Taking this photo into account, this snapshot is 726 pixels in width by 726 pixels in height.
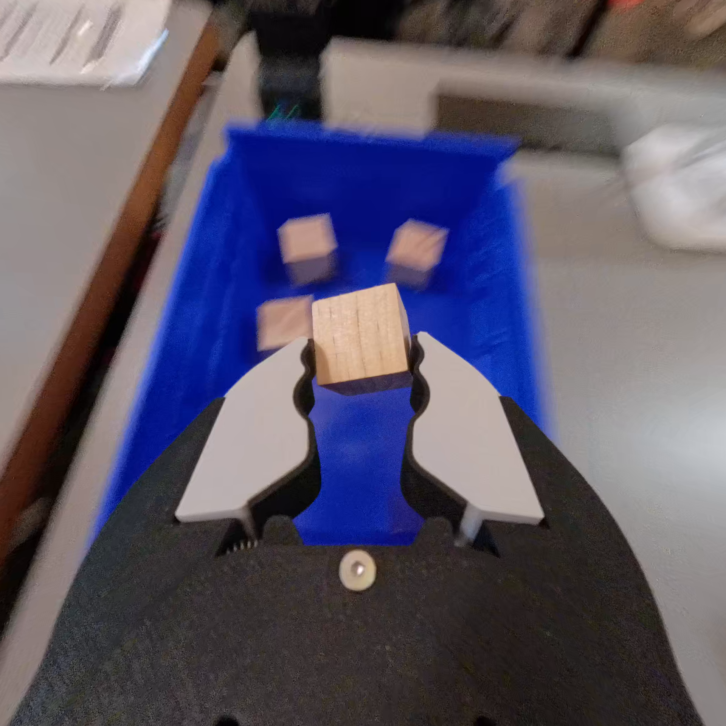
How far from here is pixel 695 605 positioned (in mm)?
227

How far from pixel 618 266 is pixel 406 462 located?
384mm

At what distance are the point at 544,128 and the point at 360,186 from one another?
306mm

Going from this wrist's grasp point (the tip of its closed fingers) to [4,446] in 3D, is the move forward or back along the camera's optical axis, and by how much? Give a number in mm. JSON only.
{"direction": "forward", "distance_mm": 65}

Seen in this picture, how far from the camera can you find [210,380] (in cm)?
21.0

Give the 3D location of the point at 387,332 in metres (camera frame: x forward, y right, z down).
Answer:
(0.125, 0.010, -0.012)

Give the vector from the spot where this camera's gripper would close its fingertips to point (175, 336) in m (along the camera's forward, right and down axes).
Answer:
(0.031, -0.107, -0.006)

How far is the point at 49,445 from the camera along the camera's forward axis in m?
0.23

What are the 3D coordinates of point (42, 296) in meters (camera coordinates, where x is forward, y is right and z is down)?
(0.250, -0.264, -0.055)

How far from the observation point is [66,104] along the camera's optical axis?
328mm

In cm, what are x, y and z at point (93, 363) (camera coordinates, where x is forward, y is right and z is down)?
(26.9, -23.9, 0.1)

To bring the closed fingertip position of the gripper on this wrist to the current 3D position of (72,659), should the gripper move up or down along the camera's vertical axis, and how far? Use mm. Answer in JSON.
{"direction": "down", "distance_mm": 52}

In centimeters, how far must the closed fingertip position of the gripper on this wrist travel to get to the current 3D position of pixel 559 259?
29.4

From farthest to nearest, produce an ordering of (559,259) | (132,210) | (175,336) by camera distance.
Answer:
(559,259)
(132,210)
(175,336)

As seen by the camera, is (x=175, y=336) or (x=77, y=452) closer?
(x=175, y=336)

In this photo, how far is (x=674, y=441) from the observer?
0.27m

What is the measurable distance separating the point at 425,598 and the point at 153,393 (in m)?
0.17

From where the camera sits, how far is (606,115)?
400 millimetres

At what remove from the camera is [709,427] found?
0.27 meters

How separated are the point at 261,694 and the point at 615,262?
1.410 ft

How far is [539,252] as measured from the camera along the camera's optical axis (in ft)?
1.07

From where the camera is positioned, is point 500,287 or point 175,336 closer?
point 175,336

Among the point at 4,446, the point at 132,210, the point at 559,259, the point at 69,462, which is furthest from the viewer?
the point at 559,259

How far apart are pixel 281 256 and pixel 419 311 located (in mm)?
148

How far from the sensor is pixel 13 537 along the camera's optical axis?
0.22m

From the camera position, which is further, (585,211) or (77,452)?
(585,211)

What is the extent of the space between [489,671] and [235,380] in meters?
0.23
